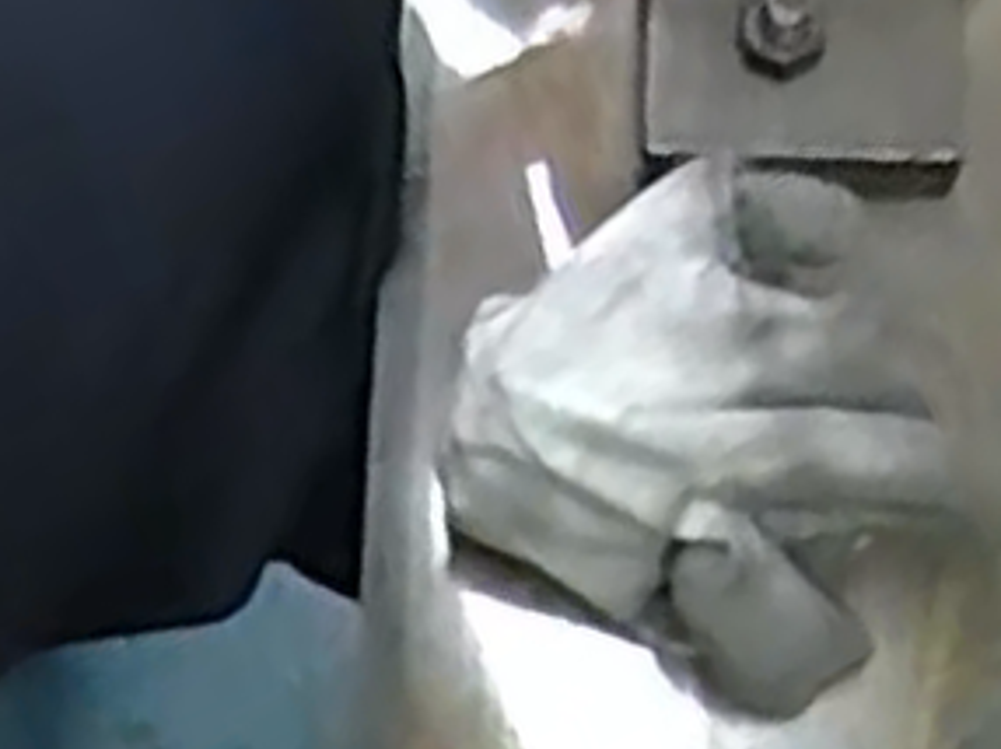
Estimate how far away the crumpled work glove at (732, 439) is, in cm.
43.1
